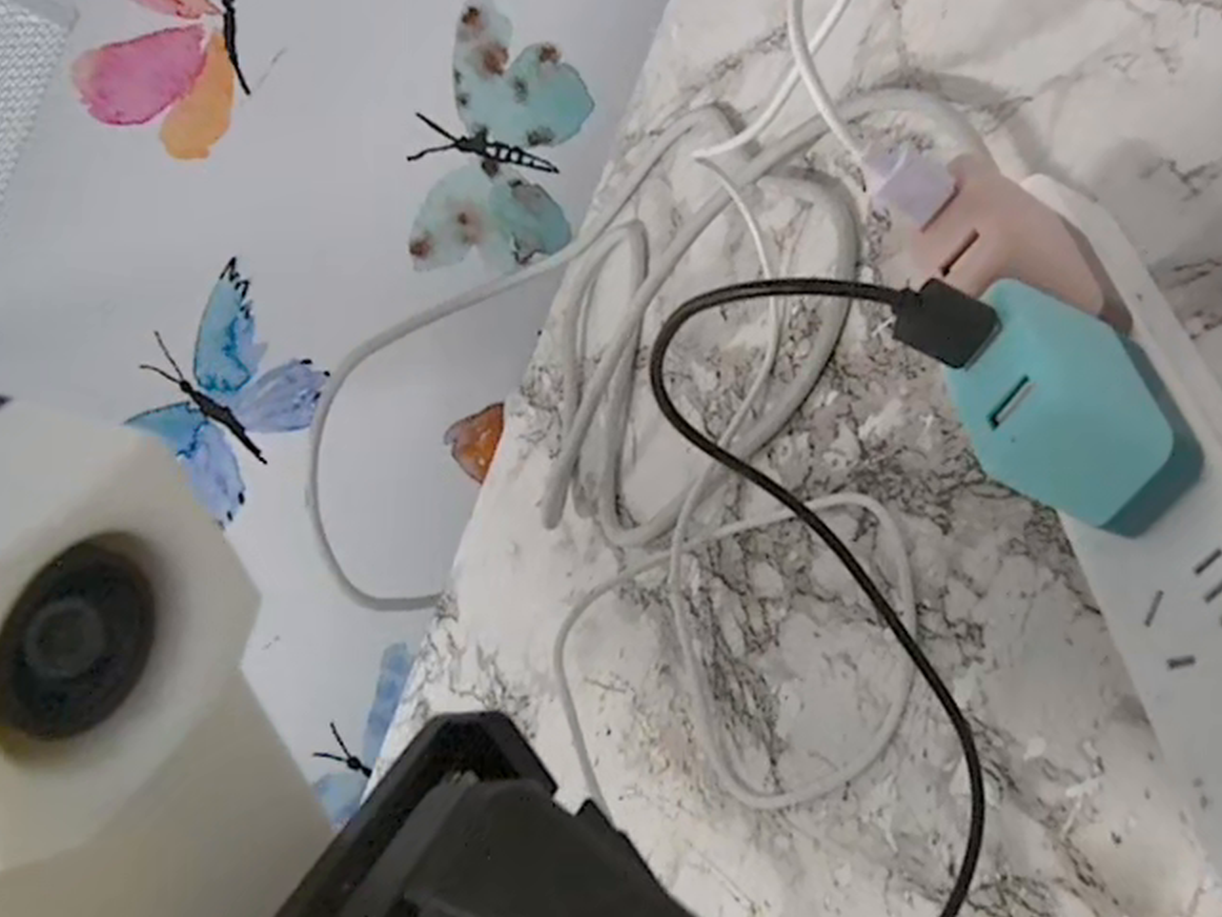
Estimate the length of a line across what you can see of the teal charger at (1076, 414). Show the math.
Actual span ~ 5.4 cm
Edges: (968, 360), (1198, 476)
Span in the image = sqrt((1198 - 968)**2 + (476 - 360)**2) = 258 px
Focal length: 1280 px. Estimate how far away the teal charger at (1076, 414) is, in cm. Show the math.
Distance from the camera = focal length * actual span / span in the image = 1280 * 5.4 / 258 = 26.8 cm
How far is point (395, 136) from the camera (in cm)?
73.9
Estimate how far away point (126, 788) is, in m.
0.120
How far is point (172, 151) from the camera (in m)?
0.687
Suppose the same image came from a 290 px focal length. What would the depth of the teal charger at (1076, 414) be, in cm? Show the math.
Distance from the camera = focal length * actual span / span in the image = 290 * 5.4 / 258 = 6.1 cm
